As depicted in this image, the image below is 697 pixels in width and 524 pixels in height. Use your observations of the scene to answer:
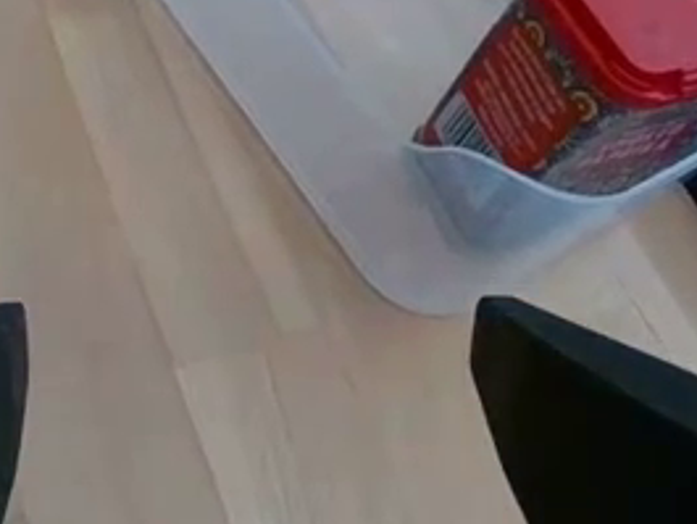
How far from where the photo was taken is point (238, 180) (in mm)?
267

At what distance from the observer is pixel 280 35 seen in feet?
0.780

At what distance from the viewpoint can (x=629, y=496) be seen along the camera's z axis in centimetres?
8.4

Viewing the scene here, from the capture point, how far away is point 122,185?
0.252m

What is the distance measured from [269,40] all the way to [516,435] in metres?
0.166

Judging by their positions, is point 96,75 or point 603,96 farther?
point 96,75

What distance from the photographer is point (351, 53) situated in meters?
0.308

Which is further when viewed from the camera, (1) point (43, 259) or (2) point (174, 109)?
(2) point (174, 109)

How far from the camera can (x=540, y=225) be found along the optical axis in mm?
219

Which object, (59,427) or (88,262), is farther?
(88,262)

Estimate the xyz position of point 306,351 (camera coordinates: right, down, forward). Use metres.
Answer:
(-0.013, 0.025, 0.248)

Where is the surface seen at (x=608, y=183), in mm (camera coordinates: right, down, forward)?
(70, -22, 255)

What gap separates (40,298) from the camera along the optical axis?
8.95 inches

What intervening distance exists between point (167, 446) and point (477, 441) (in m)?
0.087

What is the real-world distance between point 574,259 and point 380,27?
10.5 centimetres

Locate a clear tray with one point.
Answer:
(272, 46)

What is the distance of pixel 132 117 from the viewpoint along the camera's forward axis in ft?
0.869
